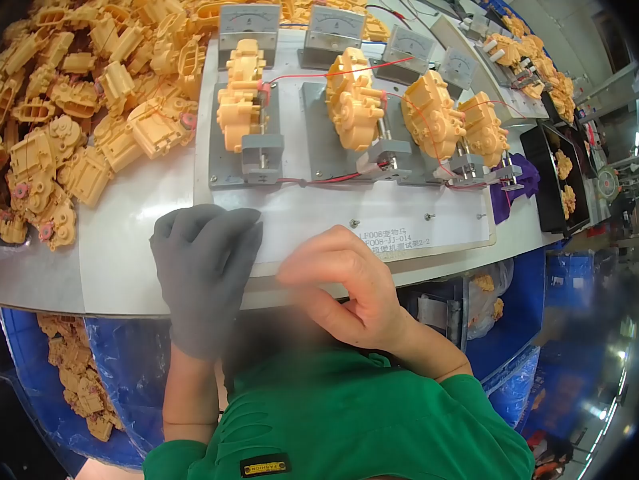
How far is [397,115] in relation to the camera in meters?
0.26

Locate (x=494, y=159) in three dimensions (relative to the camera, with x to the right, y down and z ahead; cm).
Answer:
(21.9, -9.8, 23.7)

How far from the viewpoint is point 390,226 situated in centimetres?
25.8

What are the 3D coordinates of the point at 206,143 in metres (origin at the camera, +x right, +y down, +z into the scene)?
(-0.108, -0.093, 0.206)

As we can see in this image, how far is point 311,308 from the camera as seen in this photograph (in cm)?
15.9

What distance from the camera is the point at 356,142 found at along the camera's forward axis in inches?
7.48

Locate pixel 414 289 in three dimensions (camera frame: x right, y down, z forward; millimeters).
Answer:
(277, 144, 665)

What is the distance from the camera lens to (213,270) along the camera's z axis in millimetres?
170

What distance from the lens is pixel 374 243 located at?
25.1 centimetres

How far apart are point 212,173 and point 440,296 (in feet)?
1.82

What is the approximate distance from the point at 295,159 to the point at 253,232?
0.290ft

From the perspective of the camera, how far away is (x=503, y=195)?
1.308 feet

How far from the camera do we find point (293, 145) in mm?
235

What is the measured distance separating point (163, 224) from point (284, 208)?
0.11 meters

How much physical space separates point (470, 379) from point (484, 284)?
0.61 meters

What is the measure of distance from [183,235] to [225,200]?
61 mm

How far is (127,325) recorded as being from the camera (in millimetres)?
334
